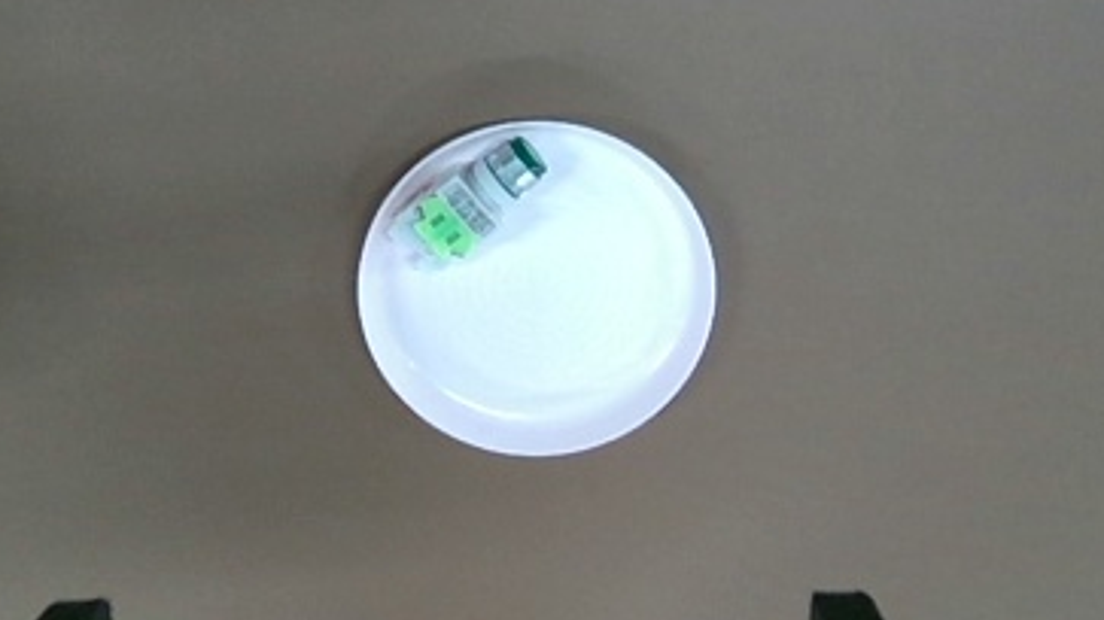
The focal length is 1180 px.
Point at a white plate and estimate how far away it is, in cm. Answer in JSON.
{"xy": [545, 344], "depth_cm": 63.1}
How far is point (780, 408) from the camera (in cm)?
64.7
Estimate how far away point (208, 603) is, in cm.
67.8
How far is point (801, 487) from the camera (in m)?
0.66
